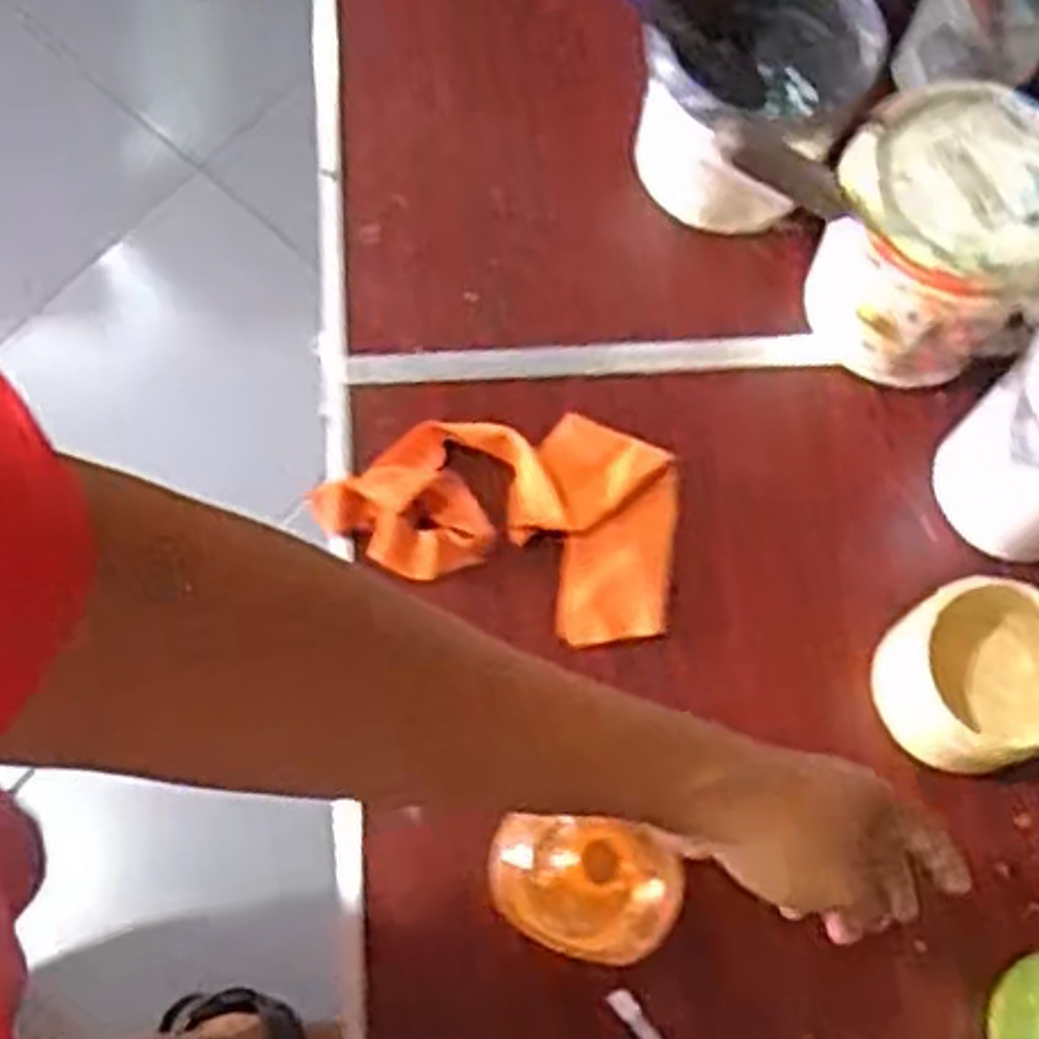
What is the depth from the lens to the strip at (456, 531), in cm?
75.3
